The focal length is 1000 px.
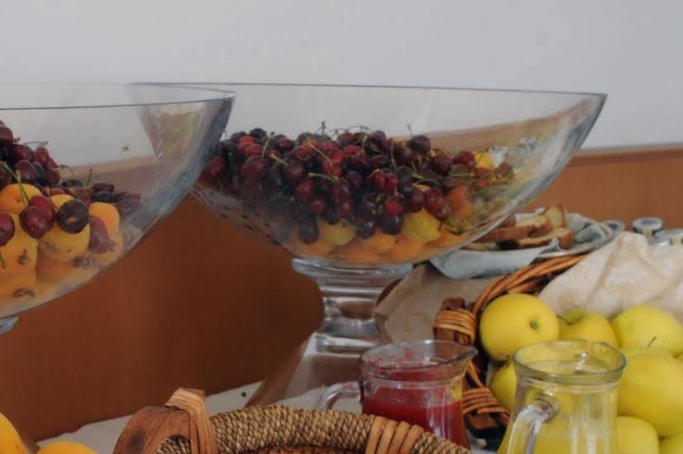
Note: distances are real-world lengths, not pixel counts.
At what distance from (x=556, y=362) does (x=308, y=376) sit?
0.87 feet

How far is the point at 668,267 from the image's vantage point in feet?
3.59

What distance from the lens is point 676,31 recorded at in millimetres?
1888

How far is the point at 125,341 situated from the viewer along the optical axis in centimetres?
97

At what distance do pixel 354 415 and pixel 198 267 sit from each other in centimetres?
43

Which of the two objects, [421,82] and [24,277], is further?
[421,82]

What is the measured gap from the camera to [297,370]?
91 centimetres

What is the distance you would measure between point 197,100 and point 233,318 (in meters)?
0.44

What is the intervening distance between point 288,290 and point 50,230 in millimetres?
585

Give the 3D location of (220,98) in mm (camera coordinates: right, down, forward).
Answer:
(-87, -90, 718)

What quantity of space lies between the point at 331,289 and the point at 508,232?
0.32 metres

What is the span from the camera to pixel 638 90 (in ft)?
5.95

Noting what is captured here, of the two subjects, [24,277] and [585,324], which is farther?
[585,324]

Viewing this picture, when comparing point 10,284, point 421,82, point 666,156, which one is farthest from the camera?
point 666,156

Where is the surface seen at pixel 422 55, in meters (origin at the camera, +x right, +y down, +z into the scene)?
(0.10, -0.22, 1.35)

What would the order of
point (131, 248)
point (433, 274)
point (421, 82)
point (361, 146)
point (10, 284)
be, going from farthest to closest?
1. point (421, 82)
2. point (433, 274)
3. point (361, 146)
4. point (131, 248)
5. point (10, 284)

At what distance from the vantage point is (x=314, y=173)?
2.72ft

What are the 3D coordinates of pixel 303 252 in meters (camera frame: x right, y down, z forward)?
(-0.03, 0.02, 0.88)

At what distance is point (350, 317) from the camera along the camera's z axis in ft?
3.07

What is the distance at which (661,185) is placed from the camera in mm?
1781

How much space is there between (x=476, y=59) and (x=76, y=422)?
785 millimetres

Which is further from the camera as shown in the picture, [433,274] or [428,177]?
[433,274]

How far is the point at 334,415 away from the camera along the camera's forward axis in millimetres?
639
